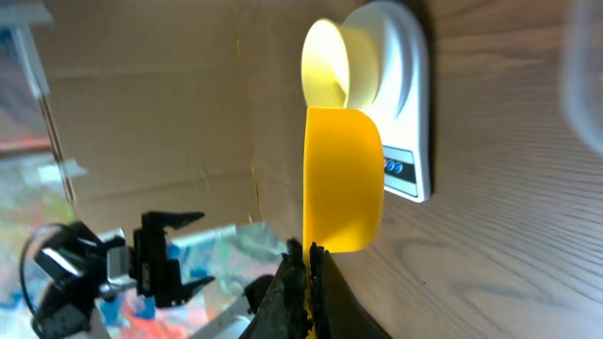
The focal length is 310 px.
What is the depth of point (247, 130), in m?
1.118
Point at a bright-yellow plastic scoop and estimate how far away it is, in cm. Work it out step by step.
Position in the image: (344, 177)
Endpoints: (343, 109), (343, 251)
Size in the image = 251 - 109 = 142 px
Real size ~ 5.3 cm
Distance from the camera = focal length * real size / size in the image = 310 * 5.3 / 142 = 11.6 cm
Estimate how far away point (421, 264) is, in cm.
37.4
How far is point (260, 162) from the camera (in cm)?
105.1
